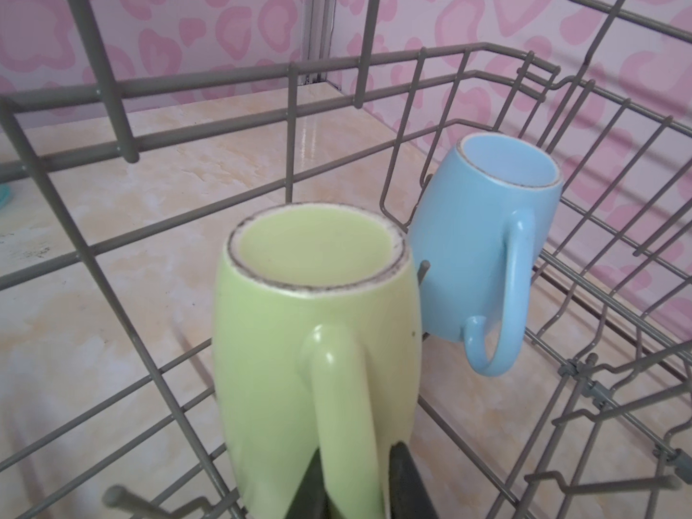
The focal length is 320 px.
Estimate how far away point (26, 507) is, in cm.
16.0
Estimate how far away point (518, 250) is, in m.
0.16
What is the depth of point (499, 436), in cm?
23.1
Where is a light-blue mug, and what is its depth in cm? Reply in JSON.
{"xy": [490, 199], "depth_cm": 16.0}
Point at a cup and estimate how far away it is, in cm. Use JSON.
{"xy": [317, 319], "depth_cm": 8.2}
